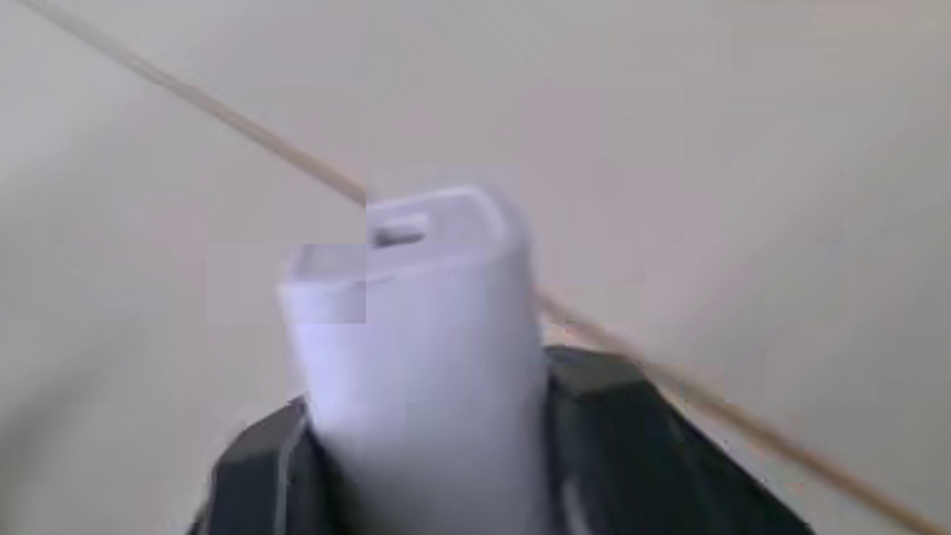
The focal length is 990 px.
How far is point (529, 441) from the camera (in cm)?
8.3
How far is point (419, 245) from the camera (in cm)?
8.2
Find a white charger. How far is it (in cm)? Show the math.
Pixel: (426, 474)
Edges: (345, 498), (548, 460)
Apparent size = √((548 − 345)² + (498 − 460)²) = 207 px
Real size ≈ 1.8 cm
Distance from the camera = focal length × real size / apparent size = 990 × 1.8 / 207 = 8.6 cm
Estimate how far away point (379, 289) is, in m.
0.078
